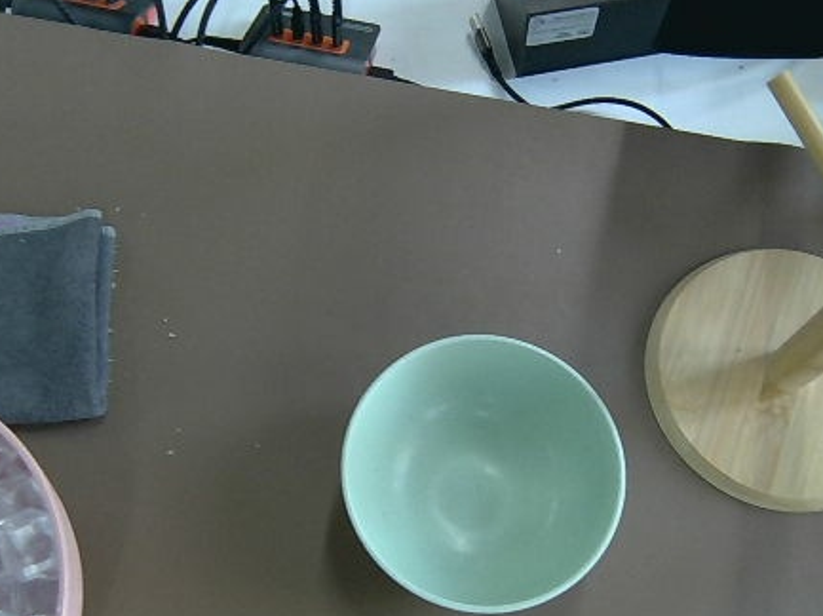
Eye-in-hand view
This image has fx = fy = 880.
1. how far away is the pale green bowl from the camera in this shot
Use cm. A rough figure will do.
46 centimeters
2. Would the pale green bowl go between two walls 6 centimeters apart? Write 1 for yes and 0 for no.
0
